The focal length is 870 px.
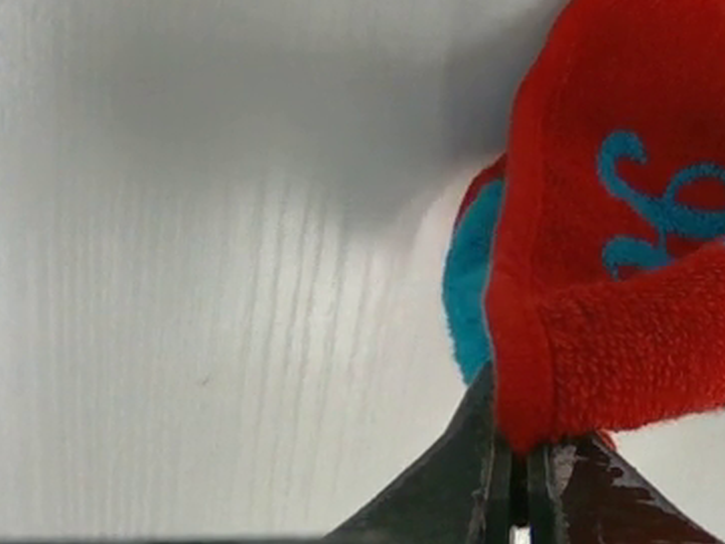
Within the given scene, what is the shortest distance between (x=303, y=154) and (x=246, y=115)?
1.4 centimetres

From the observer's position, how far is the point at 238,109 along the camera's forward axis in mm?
181

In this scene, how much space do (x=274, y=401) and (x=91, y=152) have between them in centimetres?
6.9

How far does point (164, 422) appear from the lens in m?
0.204

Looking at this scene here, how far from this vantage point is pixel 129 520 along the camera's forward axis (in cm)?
21.1

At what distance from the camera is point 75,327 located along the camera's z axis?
0.189 m

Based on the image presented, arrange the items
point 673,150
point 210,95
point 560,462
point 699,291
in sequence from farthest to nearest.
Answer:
point 673,150, point 210,95, point 699,291, point 560,462

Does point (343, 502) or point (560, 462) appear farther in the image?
point (343, 502)

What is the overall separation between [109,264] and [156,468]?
51 millimetres

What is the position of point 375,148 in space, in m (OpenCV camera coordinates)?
(0.003, -0.027, 0.192)

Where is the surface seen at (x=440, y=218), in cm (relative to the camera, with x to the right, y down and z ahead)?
(1.8, -1.2, 20.3)

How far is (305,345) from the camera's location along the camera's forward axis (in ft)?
0.678

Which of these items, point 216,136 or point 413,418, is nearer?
point 216,136

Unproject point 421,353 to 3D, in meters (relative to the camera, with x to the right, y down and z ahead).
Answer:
(0.015, 0.020, 0.217)

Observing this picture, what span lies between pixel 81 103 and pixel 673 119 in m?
0.130

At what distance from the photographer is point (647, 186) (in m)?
0.202

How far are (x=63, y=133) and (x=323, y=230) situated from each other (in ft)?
0.177

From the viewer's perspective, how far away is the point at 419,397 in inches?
8.76

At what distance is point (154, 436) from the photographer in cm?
20.4

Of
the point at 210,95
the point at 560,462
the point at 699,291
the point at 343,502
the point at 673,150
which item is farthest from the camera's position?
the point at 343,502

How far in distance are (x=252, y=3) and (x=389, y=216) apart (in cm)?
5.4

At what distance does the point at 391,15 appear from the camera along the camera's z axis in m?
0.182

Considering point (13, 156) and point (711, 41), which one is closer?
point (13, 156)
